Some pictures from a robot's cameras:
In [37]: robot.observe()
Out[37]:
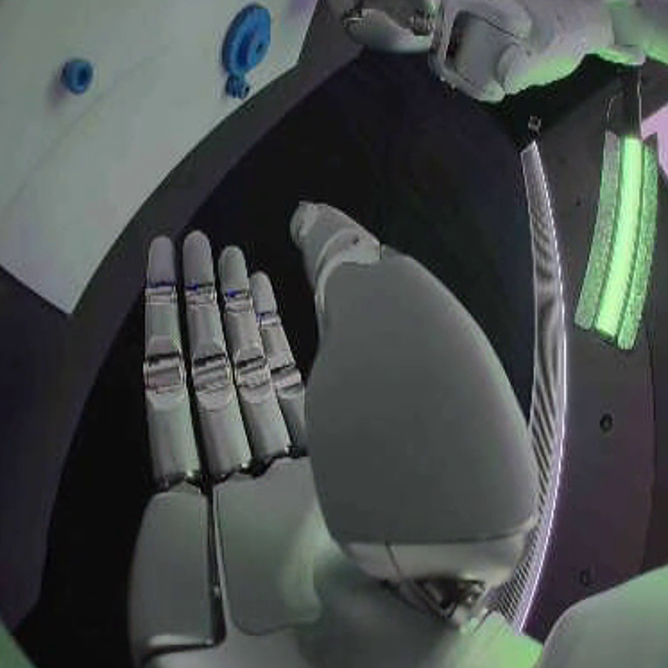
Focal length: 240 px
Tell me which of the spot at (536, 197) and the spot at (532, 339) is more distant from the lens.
spot at (536, 197)
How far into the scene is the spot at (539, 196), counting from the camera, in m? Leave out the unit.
1.79
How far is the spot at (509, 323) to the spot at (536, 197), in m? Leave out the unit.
1.55
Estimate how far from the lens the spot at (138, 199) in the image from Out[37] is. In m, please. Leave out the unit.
0.16
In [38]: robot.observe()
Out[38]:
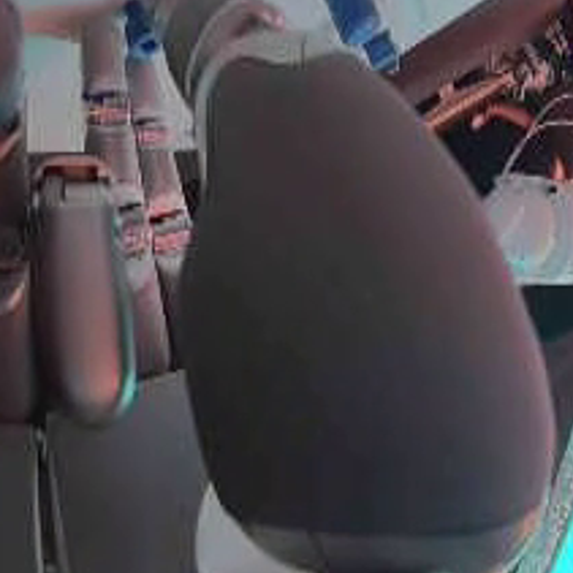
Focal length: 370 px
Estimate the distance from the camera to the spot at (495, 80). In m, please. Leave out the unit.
1.39
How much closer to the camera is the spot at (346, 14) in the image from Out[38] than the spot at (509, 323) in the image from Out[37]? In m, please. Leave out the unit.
1.20
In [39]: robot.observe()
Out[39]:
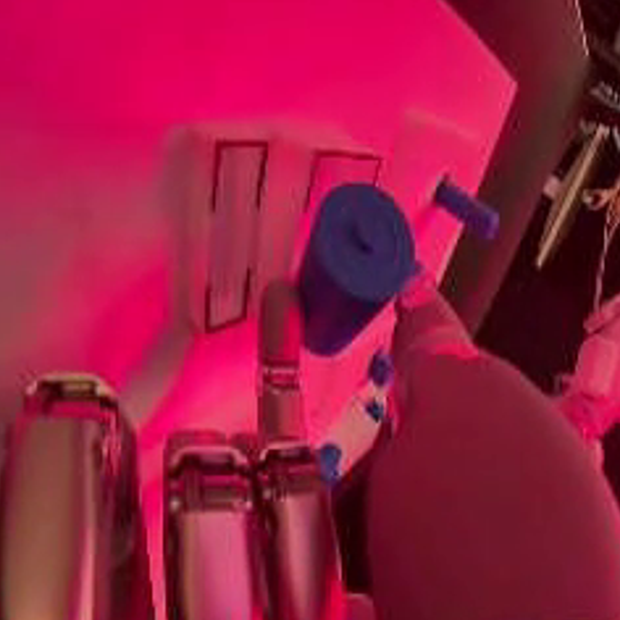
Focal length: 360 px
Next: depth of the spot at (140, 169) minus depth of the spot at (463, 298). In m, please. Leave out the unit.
-0.36
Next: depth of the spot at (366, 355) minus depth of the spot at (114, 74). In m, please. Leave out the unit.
0.19
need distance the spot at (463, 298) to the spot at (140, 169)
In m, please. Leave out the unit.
0.44
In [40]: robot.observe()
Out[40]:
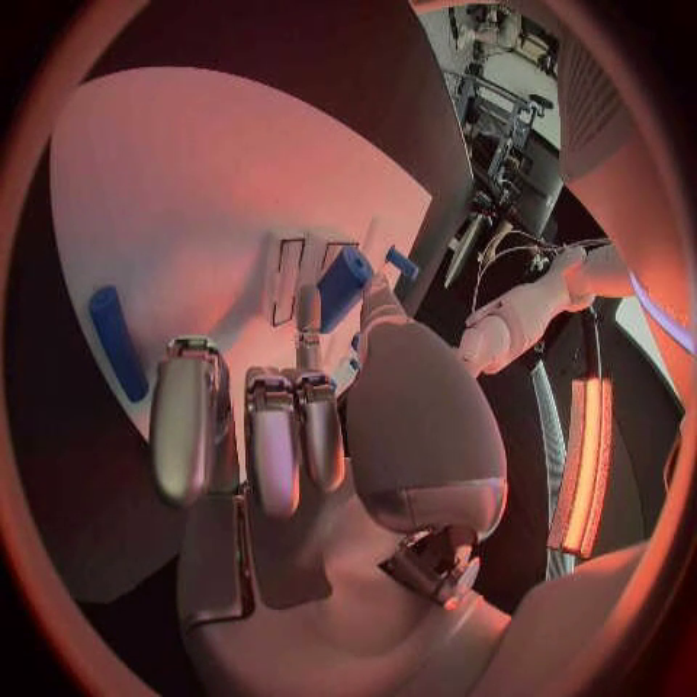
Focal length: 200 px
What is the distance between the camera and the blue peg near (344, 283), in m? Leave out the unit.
0.14
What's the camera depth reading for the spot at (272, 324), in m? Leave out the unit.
0.14
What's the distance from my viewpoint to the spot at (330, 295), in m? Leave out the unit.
0.14
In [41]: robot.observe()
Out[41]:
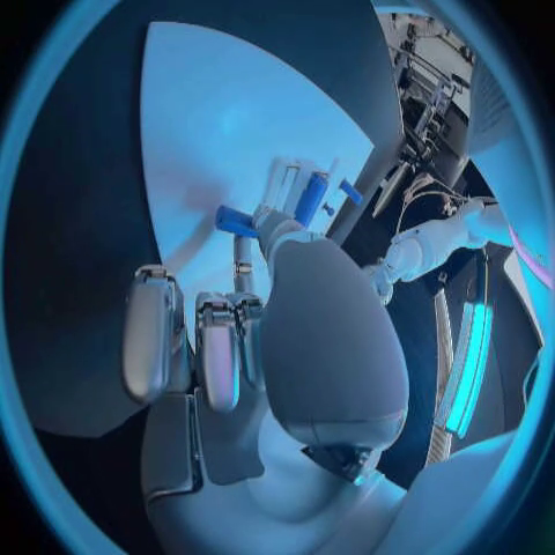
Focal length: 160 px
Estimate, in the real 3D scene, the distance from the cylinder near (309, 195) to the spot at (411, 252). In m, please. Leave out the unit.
0.34
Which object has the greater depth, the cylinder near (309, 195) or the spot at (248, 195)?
cylinder near (309, 195)
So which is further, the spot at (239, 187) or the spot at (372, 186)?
spot at (372, 186)
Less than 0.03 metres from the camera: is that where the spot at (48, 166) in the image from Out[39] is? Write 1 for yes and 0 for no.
0
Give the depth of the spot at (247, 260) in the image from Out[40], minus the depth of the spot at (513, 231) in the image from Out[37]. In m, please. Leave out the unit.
-1.42
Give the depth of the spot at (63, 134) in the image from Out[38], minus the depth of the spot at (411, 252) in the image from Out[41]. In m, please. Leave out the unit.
-0.12
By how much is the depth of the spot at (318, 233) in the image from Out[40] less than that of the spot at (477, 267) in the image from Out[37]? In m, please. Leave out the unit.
1.05
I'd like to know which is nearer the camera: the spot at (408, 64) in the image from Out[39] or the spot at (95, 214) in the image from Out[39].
spot at (95, 214) in the image from Out[39]
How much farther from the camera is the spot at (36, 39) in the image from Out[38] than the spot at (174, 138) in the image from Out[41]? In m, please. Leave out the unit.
0.03
